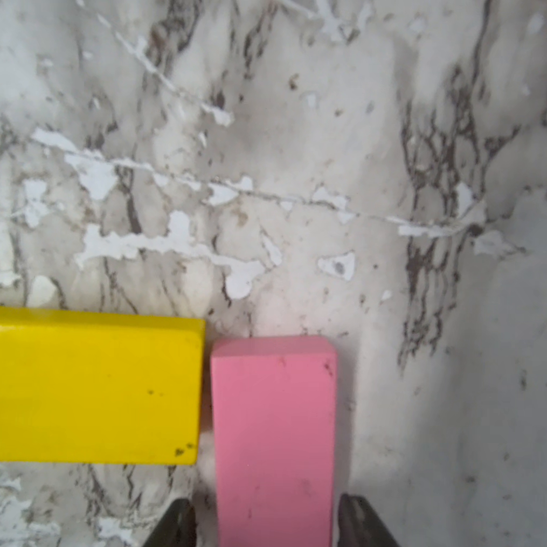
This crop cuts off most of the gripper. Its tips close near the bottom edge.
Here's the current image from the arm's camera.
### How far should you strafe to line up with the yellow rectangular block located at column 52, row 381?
Left 4.4 cm.

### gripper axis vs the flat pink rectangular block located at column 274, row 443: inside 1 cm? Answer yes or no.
No.

